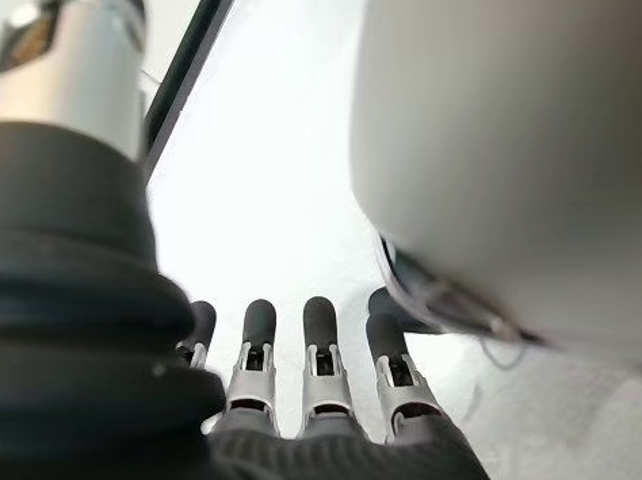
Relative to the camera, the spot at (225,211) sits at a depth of 690mm.
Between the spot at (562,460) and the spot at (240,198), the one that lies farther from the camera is the spot at (240,198).
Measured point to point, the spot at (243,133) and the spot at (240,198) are 112mm apart.
